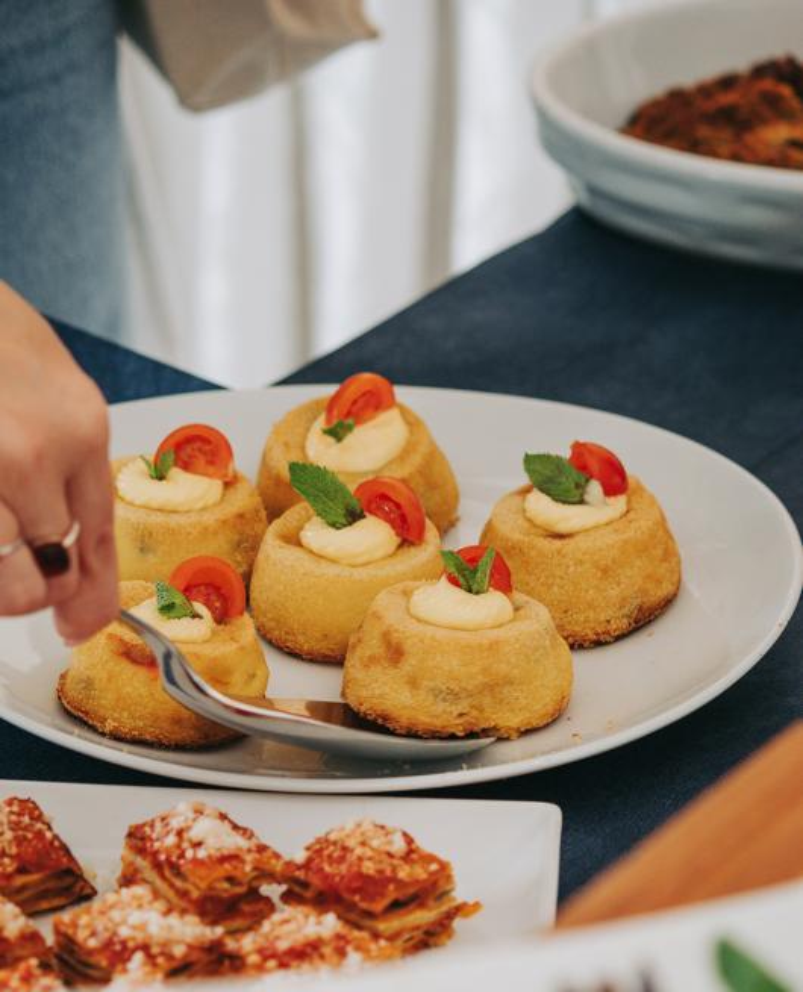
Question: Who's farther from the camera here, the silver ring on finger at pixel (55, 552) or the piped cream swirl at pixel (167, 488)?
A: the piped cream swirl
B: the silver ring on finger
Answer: A

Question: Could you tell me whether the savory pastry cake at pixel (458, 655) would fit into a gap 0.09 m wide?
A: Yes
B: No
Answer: A

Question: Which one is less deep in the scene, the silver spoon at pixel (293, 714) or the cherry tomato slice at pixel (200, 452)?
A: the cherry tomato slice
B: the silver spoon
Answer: B

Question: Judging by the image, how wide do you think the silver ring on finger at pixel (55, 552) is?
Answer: 0.017 m

